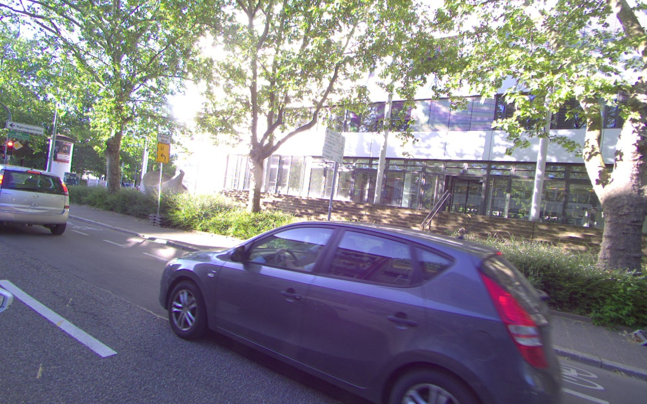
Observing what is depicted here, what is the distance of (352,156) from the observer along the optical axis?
77.6 feet

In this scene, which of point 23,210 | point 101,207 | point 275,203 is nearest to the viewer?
point 23,210

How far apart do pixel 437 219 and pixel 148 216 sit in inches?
509

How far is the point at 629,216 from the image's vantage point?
656 centimetres

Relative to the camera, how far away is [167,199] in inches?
550

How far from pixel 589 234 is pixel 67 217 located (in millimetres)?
17717

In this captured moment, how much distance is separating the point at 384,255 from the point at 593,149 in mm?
7137

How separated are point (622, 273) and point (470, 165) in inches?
742

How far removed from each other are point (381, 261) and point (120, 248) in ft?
24.5

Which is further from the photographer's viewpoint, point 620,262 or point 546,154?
point 546,154

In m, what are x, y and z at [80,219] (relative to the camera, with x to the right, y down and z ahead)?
(-9.62, 0.30, 13.08)

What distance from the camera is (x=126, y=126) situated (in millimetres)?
18766

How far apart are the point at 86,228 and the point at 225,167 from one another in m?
20.1

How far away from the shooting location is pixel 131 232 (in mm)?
11189

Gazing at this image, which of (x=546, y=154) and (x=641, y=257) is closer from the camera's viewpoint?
(x=641, y=257)

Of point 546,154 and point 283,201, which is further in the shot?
point 283,201

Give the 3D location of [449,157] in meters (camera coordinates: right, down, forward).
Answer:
(7.56, -3.13, 20.26)

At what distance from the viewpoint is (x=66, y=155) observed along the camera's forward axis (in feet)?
80.3

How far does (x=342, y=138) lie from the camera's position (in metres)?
9.25

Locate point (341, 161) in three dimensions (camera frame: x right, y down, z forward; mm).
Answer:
(473, -1342, 9308)

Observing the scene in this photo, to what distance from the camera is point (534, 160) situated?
58.9 ft

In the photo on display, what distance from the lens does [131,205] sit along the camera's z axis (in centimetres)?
1494

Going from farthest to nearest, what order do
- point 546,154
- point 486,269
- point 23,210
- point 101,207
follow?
1. point 101,207
2. point 546,154
3. point 23,210
4. point 486,269
